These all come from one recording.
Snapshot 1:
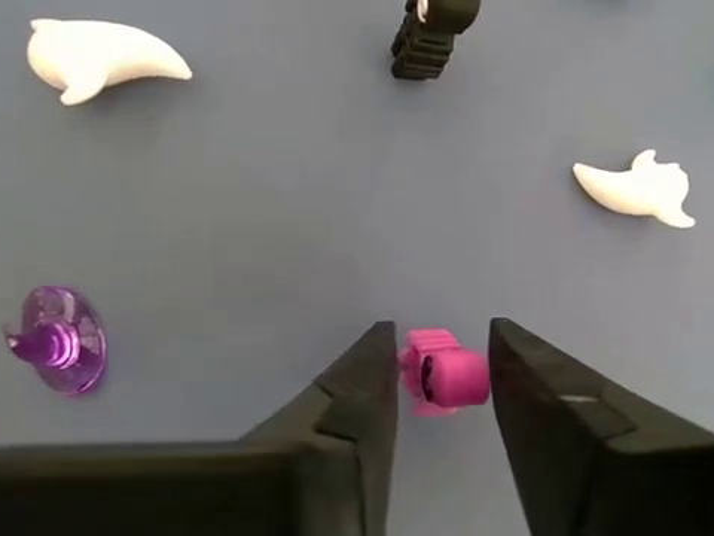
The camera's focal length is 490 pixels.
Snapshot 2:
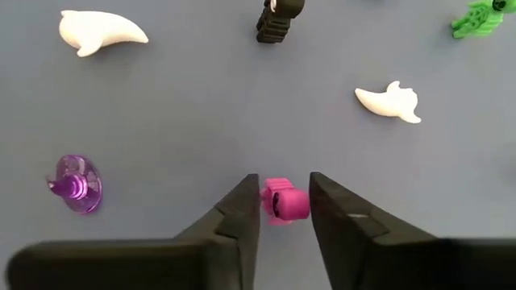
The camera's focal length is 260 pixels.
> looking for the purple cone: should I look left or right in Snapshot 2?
left
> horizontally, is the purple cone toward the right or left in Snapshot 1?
left
